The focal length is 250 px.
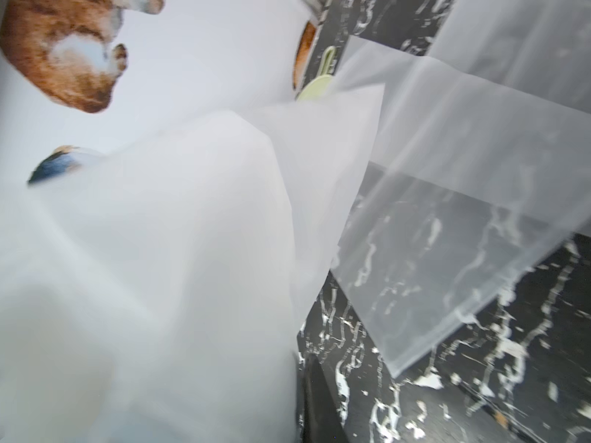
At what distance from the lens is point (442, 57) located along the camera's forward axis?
274mm

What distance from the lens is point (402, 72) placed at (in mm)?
308

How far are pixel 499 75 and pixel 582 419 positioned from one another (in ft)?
0.842

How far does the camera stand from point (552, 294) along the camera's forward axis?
0.565 feet

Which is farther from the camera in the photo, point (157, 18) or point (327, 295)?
point (157, 18)

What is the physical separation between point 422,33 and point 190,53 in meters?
0.376

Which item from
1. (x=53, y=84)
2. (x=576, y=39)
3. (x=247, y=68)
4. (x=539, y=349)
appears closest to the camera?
(x=539, y=349)

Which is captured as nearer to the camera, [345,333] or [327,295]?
[345,333]

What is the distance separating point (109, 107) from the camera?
0.409 metres

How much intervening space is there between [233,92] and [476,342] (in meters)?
0.531

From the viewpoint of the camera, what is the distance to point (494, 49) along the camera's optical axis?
9.34 inches

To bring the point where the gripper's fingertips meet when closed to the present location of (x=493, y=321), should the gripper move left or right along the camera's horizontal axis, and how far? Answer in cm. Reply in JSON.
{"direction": "right", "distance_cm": 15.6}

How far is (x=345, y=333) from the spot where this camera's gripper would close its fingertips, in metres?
0.218

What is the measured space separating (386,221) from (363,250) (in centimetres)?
4.3

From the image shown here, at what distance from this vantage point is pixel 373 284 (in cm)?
27.7

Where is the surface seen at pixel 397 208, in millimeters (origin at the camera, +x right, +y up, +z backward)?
(115, 13, -276)

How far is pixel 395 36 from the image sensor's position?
0.340 m

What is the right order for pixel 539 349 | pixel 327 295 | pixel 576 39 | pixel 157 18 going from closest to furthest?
pixel 539 349
pixel 576 39
pixel 327 295
pixel 157 18

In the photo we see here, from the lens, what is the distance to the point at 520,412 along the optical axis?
17.1 cm

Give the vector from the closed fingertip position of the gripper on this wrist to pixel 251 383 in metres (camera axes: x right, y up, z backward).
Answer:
(-0.034, -0.054, -0.078)

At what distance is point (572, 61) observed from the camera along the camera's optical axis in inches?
7.60

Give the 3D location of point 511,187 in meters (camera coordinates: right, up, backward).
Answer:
(0.182, 0.027, -0.203)

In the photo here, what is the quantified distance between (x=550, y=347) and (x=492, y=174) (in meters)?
0.131

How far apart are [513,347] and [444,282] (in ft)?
0.206

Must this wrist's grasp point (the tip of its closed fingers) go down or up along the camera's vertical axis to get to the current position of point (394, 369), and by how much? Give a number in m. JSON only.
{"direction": "down", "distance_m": 0.085}

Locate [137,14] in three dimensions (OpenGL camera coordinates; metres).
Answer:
(-0.244, 0.300, -0.396)

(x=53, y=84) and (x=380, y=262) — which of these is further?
(x=53, y=84)
